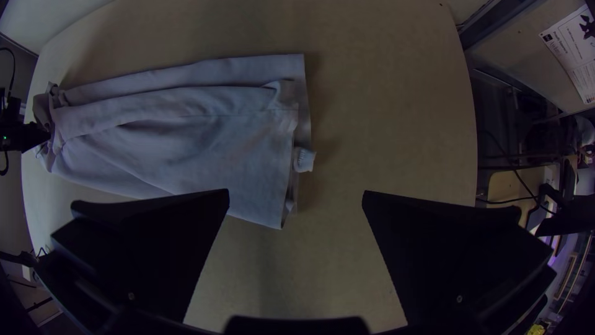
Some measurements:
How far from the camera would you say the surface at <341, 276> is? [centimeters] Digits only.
22.9

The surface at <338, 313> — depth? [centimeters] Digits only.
22.3

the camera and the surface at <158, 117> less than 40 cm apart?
Yep

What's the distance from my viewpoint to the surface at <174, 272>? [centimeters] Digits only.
5.5

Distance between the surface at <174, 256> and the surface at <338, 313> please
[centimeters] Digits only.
28.0

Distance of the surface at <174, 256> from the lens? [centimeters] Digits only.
5.7

